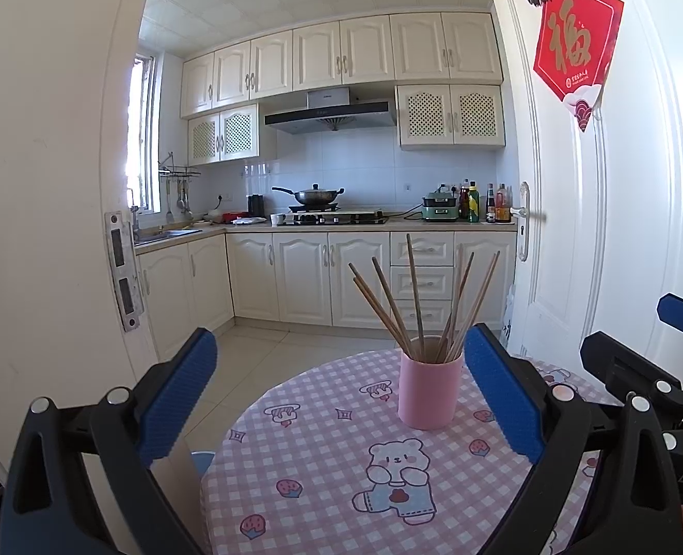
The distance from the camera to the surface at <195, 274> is 192.5cm.
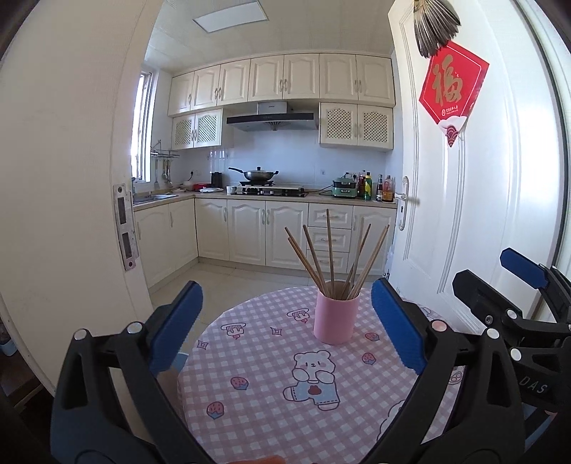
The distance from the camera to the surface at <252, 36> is 150.4cm.
